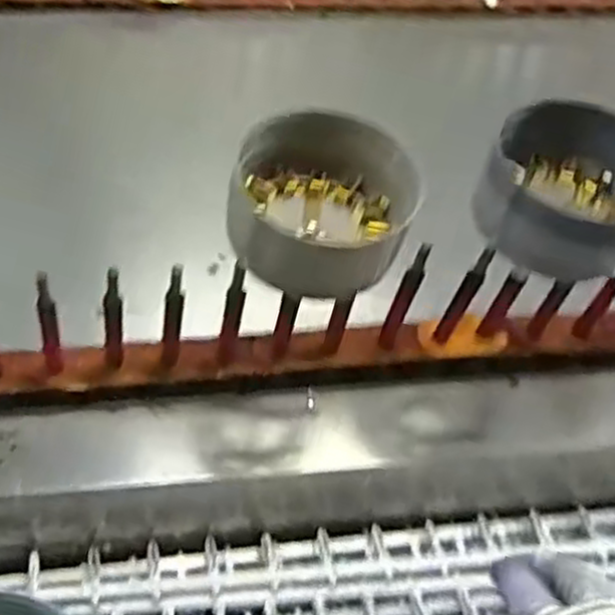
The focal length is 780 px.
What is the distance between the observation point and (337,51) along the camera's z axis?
126.9 cm

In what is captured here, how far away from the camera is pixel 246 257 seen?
606 mm

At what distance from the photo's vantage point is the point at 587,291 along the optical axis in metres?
0.774

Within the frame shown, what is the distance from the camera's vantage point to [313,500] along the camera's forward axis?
0.793 meters

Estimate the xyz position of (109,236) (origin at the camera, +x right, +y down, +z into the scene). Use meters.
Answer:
(-0.338, -0.121, 1.305)

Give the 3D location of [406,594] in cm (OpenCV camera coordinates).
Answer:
(9.2, 27.1, 74.0)

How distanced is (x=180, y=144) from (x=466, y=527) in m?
0.780

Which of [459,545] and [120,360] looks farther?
[459,545]

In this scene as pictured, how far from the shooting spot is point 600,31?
1.267 m

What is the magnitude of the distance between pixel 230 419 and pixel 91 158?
59.4 cm

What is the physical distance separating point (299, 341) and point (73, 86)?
668 millimetres

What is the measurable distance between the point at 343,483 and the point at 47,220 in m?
0.736

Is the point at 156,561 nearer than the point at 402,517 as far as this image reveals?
Yes

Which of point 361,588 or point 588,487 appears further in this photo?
point 588,487

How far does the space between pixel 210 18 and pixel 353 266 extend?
73.7 centimetres

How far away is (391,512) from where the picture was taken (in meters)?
0.795

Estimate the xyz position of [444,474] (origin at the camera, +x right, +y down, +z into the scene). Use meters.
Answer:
(0.139, 0.173, 0.820)

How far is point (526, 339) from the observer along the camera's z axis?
80.0 cm

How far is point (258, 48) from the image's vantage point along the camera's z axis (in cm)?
124.0

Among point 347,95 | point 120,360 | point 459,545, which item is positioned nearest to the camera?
point 120,360

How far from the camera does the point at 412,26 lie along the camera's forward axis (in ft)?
4.169

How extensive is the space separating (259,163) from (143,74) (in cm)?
69.3

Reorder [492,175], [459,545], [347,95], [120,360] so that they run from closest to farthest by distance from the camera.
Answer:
[492,175] → [120,360] → [459,545] → [347,95]
